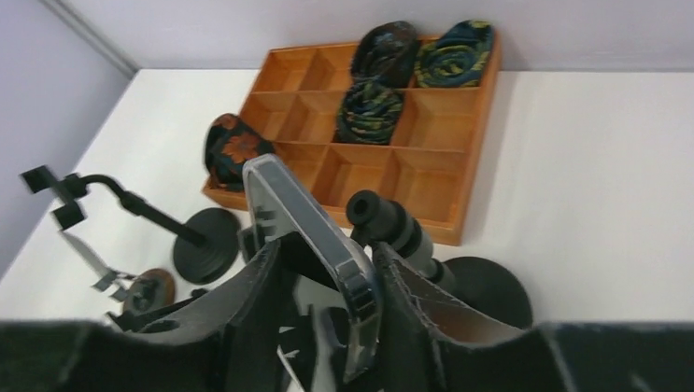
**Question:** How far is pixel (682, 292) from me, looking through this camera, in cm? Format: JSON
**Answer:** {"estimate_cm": 34.1}

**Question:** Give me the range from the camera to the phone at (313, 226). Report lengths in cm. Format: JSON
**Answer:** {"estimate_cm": 12.3}

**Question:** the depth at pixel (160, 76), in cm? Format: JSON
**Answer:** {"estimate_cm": 83.4}

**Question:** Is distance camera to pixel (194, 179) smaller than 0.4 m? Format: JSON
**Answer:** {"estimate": false}

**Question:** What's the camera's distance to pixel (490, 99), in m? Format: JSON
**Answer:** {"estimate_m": 0.481}

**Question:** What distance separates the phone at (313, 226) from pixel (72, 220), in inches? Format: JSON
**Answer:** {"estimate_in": 14.4}

